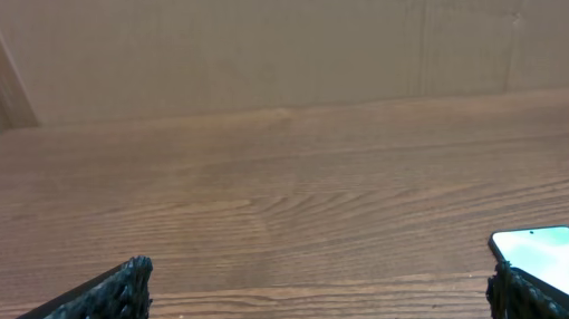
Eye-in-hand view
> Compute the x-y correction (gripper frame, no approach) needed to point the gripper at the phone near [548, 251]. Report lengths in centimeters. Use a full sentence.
The sideways and vertical offset from the gripper's axis to the phone near [548, 251] is 18.5 centimeters right and 13.1 centimeters down.
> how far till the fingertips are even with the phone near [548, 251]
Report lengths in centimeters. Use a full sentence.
The phone near [548, 251] lies ahead of the gripper tips, along the gripper axis, by 16.1 centimeters.
